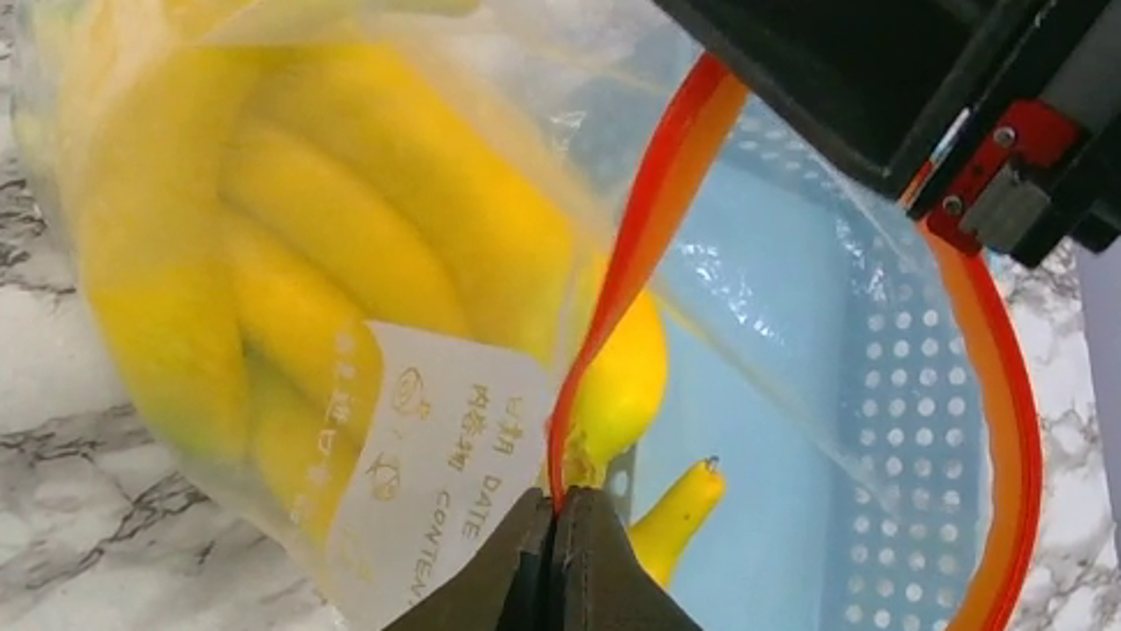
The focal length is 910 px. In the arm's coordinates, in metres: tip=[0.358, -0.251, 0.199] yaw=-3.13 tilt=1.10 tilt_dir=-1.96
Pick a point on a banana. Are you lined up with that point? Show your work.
Banana: pixel (290, 186)
Going straight down, the gripper lands at: (233, 495)
Gap right in the image ≈ -0.019 m (measured in the arm's xy plane; from this camera angle, the point appears right of the landing spot)
Gap up in the image ≈ 0.071 m
Image right, in the arm's axes = (cos(yaw), sin(yaw)) = (cos(-3.13), sin(-3.13)) = (-1.000, -0.012)
Image up, in the arm's axes = (-sin(yaw), cos(yaw)) = (0.012, -1.000)
Move = gap right · image right + gap up · image up = -0.019 · (-1.000, -0.012) + 0.071 · (0.012, -1.000) = (0.020, -0.071) m
New position = tip + move = (0.358, -0.251) + (0.020, -0.071) = (0.378, -0.322) m
Length of the move = √(0.020² + (-0.071)²) = 0.074 m
Lined up (within 0.02 m)? 0.074 ≥ 0.02, so no
